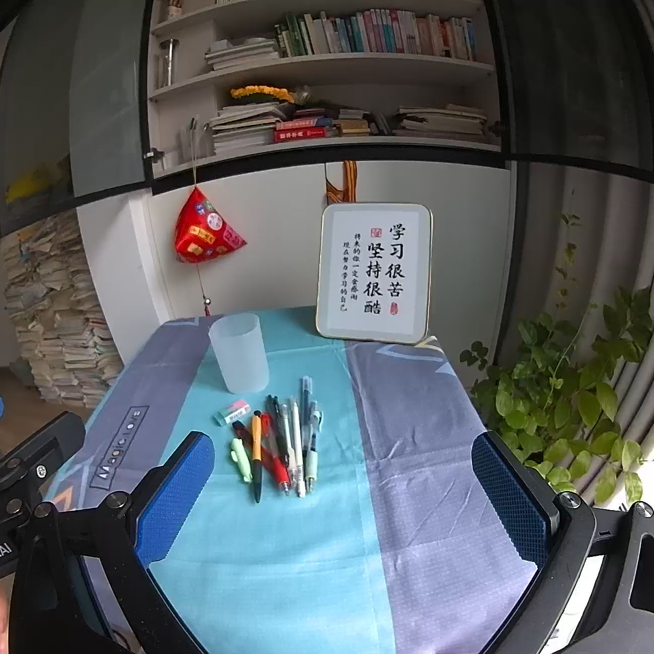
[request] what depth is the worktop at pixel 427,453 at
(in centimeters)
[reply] 31.6
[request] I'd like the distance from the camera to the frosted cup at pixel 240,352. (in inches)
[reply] 15.3
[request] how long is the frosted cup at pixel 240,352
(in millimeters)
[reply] 117
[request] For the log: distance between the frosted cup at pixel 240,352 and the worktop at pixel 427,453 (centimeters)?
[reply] 26.1
